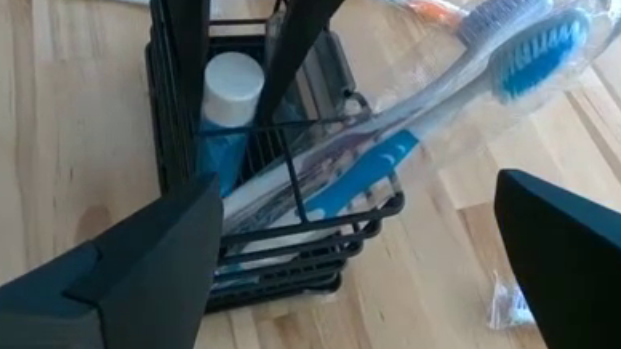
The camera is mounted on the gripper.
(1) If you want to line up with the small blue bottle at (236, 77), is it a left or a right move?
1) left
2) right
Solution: 1
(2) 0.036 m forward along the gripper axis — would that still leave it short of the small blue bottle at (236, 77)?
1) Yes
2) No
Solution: 1
